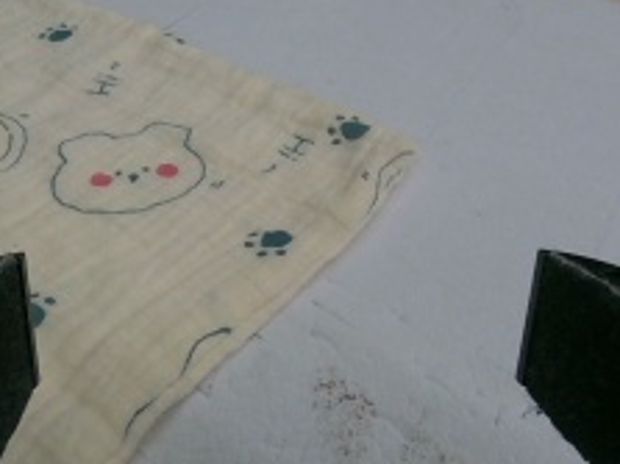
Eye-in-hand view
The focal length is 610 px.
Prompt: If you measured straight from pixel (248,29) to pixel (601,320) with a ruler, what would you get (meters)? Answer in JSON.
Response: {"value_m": 0.246}

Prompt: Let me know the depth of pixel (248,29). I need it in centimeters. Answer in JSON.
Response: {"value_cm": 29.6}

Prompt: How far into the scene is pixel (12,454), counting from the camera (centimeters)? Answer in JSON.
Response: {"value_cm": 14.2}

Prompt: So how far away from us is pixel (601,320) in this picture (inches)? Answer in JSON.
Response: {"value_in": 3.4}

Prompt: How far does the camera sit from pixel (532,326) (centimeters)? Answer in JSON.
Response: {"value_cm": 10.1}

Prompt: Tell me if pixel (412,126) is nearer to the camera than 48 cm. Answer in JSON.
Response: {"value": true}

